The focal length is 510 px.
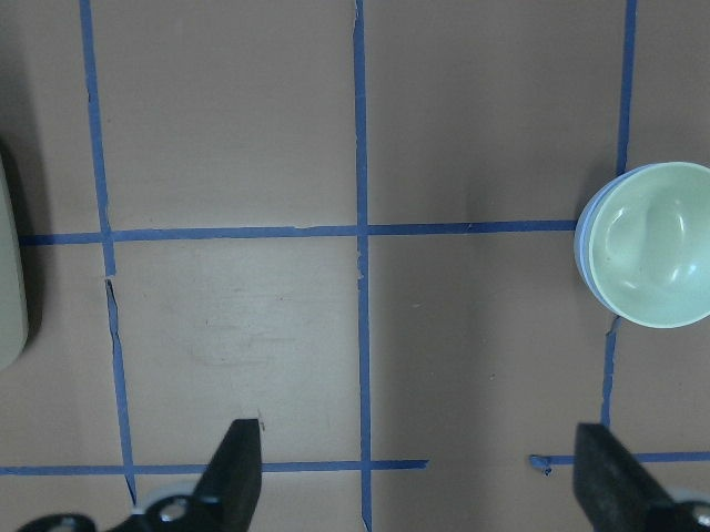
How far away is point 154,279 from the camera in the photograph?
1.640ft

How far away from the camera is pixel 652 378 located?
1.686 ft

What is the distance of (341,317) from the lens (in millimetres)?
504

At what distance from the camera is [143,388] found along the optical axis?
51.8cm

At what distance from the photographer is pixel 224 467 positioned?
120 mm

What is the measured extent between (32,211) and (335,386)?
1.106ft

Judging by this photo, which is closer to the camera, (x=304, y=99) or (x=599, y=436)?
(x=599, y=436)

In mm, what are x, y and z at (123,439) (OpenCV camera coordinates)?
(-240, 176, 527)

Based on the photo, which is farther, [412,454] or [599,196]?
[412,454]

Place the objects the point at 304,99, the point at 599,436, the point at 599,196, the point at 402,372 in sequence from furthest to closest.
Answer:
the point at 402,372 > the point at 304,99 > the point at 599,196 > the point at 599,436

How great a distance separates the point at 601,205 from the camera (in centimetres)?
42.9

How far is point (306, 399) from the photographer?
519mm

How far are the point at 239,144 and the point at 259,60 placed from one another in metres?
0.077

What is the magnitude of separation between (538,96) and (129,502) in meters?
0.576

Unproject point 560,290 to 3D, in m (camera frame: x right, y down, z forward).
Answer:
(0.197, 0.022, 0.501)

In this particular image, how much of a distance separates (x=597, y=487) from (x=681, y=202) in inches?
16.49

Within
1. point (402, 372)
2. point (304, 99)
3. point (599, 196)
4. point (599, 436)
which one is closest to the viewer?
point (599, 436)

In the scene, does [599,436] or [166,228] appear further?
[166,228]

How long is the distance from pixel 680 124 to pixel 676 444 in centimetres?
31.9

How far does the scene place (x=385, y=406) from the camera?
1.702 ft

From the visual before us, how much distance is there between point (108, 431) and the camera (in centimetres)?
52.6

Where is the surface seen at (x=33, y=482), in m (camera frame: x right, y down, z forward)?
(-0.339, 0.225, 0.536)

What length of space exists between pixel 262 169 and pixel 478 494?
15.59 inches
